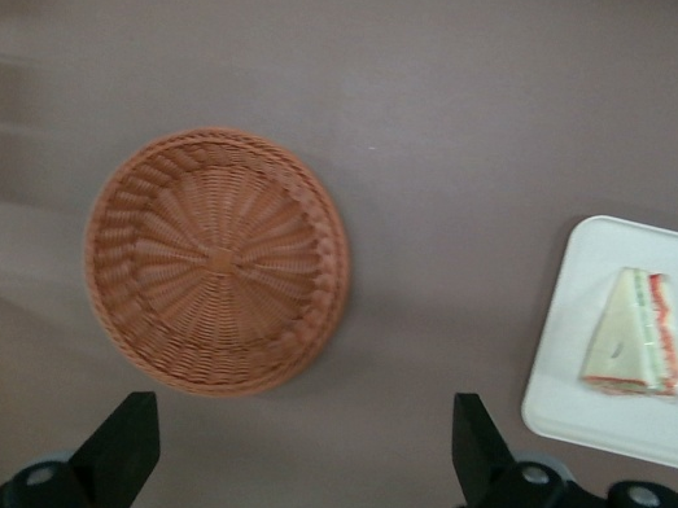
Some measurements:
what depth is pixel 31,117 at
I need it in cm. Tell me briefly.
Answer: From where the picture was taken, pixel 31,117 is about 59.3 cm away.
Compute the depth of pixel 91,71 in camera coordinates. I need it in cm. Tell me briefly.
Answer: From where the picture was taken, pixel 91,71 is about 58.1 cm away.
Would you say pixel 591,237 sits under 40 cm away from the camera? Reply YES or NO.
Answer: NO
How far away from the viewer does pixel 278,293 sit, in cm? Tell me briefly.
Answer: From the lens, pixel 278,293 is about 58.2 cm away.
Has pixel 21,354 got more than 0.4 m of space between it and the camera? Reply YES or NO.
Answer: YES
